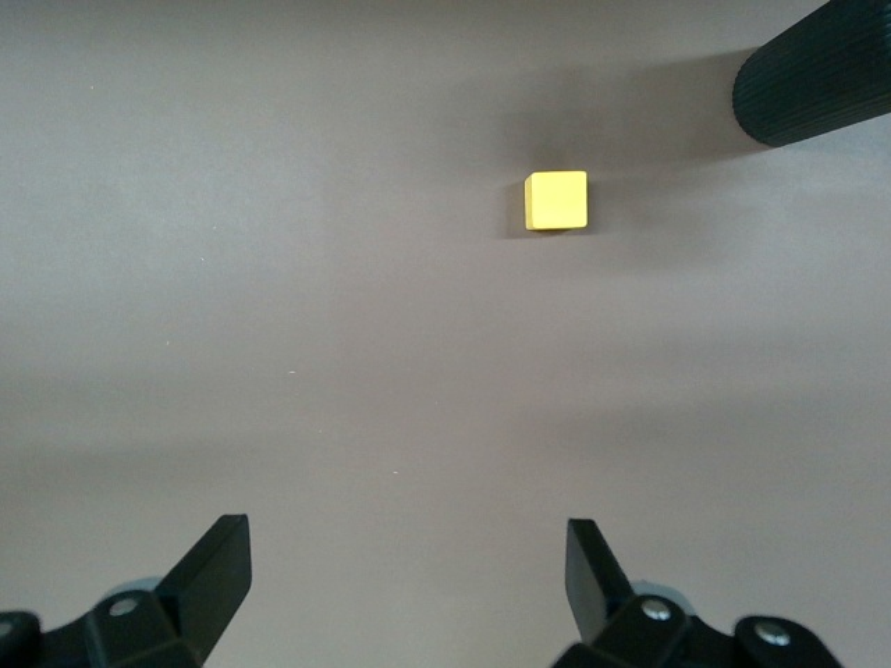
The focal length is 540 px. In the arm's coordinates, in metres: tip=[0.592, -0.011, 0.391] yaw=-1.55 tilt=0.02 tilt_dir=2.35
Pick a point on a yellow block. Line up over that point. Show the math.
Yellow block: at (554, 194)
Where the gripper would land: (439, 344)
Offset right in the picture ≈ 0.106 m
Offset up in the picture ≈ 0.143 m
Picture right, in the arm's axes = (cos(yaw), sin(yaw)) = (cos(-1.55), sin(-1.55)) = (0.021, -1.000)
Picture up, in the arm's axes = (-sin(yaw), cos(yaw)) = (1.000, 0.021)
Move = offset right × picture right + offset up × picture up = 0.106 × (0.021, -1.000) + 0.143 × (1.000, 0.021) = (0.145, -0.103) m
Goal = tip + move = (0.592, -0.011) + (0.145, -0.103) = (0.737, -0.114) m
Distance to move = √(0.145² + (-0.103)²) = 0.178 m
Already lined up (within 0.02 m)? 0.178 ≥ 0.02, so no
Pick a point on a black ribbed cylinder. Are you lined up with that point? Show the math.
Black ribbed cylinder: at (817, 80)
Where the gripper would land: (439, 344)
Offset right in the picture ≈ 0.289 m
Offset up in the picture ≈ 0.214 m
Picture right, in the arm's axes = (cos(yaw), sin(yaw)) = (cos(-1.55), sin(-1.55)) = (0.021, -1.000)
Picture up, in the arm's axes = (-sin(yaw), cos(yaw)) = (1.000, 0.021)
Move = offset right × picture right + offset up × picture up = 0.289 × (0.021, -1.000) + 0.214 × (1.000, 0.021) = (0.220, -0.285) m
Goal = tip + move = (0.592, -0.011) + (0.220, -0.285) = (0.812, -0.296) m
Distance to move = √(0.220² + (-0.285)²) = 0.360 m
Lined up (within 0.02 m)? 0.360 ≥ 0.02, so no
